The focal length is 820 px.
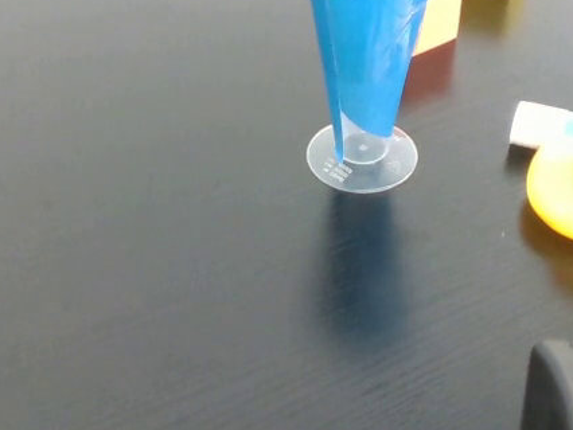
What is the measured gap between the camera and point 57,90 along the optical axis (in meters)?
0.45

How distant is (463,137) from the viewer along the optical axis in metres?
0.40

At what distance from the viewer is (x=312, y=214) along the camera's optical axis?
0.36 m

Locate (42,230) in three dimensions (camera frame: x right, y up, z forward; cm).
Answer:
(-10.8, -0.7, 36.4)

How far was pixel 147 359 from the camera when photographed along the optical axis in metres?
0.31

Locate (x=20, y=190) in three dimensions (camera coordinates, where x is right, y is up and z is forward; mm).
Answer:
(-125, 12, 385)

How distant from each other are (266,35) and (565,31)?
0.17m

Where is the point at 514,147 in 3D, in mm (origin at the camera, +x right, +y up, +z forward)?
(108, 32, 391)

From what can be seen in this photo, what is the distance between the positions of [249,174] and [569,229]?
14.4 centimetres

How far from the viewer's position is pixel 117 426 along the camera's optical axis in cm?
28.8

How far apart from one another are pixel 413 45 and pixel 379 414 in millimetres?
145

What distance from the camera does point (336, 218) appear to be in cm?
36.1

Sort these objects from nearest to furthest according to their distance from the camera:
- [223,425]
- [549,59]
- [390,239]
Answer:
[223,425] < [390,239] < [549,59]

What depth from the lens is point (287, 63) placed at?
456 millimetres

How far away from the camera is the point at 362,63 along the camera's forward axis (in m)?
0.33

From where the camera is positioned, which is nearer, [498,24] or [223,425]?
[223,425]

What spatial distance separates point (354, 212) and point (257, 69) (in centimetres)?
13.1

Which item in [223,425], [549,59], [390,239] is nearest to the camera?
[223,425]

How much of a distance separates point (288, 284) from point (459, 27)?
0.721ft

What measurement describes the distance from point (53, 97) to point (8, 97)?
0.081 ft

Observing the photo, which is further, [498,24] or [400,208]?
[498,24]

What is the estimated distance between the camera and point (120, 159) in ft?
1.31

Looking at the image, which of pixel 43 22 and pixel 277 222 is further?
pixel 43 22
